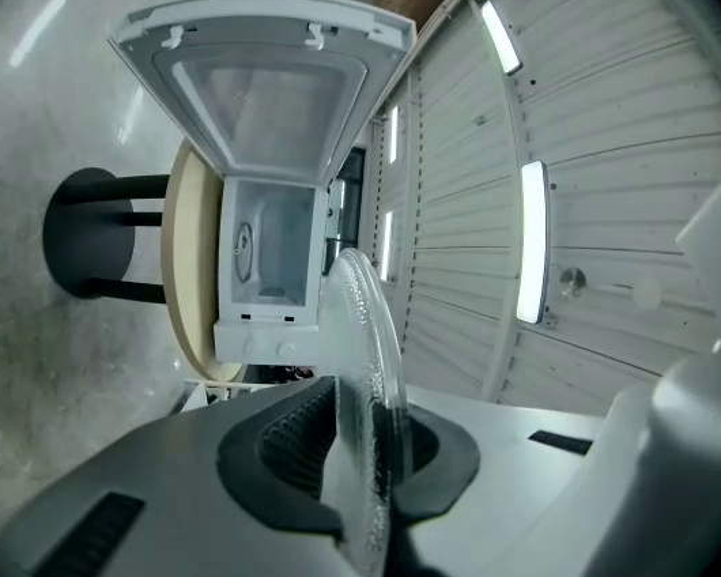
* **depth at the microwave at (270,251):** 43 cm
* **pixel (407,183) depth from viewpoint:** 329 cm
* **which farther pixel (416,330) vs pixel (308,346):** Pixel (416,330)
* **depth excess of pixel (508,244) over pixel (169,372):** 63 cm
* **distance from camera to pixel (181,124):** 16 cm
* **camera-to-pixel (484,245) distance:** 209 cm
